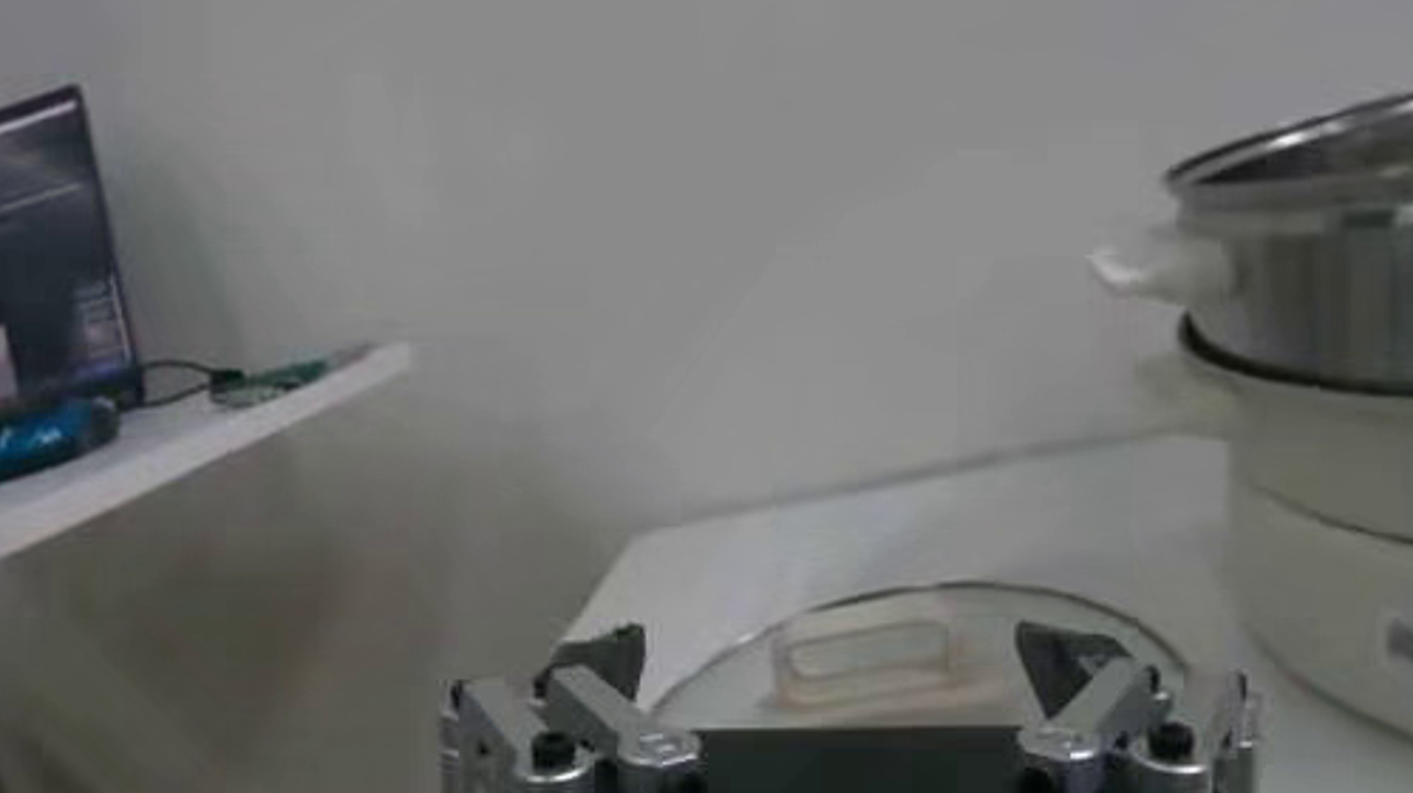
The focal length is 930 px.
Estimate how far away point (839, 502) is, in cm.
74.4
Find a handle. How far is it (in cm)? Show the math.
Position in the image: (862, 649)
Edges: (775, 664), (954, 636)
Apparent size = sqrt((954 - 775)**2 + (664 - 636)**2) = 181 px
Actual size ~ 8.4 cm
Distance from the camera = focal length * actual size / apparent size = 930 * 8.4 / 181 = 43.2 cm
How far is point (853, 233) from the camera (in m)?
0.71
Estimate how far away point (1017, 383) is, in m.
0.73
